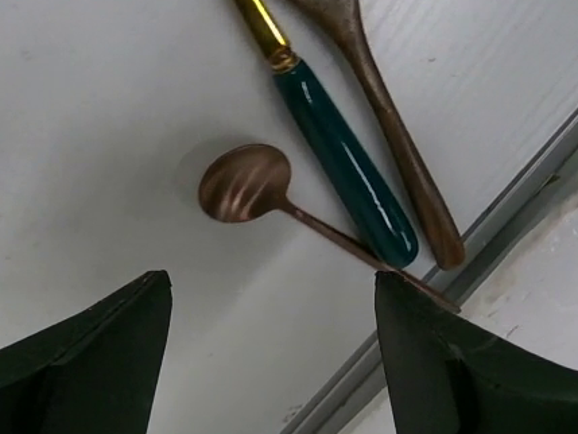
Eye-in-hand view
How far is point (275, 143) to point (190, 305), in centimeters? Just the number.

6.6

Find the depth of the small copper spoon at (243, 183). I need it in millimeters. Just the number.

154

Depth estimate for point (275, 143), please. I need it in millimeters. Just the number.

159

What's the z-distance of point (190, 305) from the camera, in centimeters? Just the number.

18.4

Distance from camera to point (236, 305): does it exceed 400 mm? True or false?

false

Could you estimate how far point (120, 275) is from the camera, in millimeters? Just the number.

172

